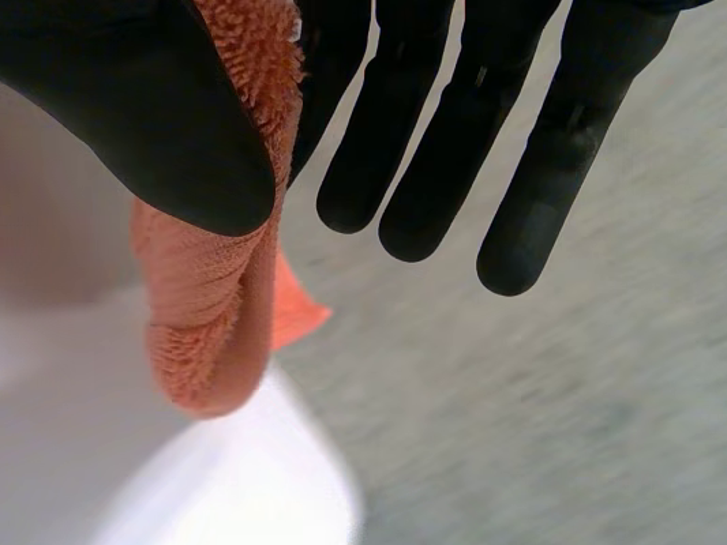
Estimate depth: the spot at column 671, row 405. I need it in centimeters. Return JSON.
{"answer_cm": 53.5}

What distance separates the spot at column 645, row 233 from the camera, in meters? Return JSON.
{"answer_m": 0.513}

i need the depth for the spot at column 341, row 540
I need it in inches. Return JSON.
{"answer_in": 18.8}

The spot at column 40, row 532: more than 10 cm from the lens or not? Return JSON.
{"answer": true}

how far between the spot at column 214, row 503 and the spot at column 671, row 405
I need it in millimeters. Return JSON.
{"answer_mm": 442}

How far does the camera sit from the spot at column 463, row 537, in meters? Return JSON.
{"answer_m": 0.579}

